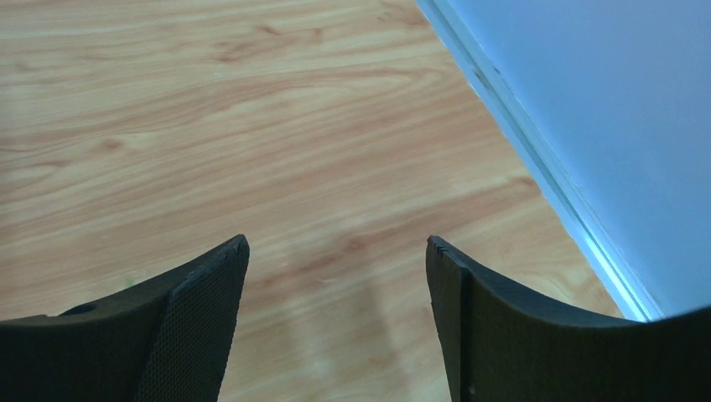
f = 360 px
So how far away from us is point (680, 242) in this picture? 26.8 centimetres
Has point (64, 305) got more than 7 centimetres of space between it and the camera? yep
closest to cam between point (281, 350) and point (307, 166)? point (281, 350)
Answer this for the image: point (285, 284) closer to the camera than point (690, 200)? yep
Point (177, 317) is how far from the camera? 8.8 centimetres
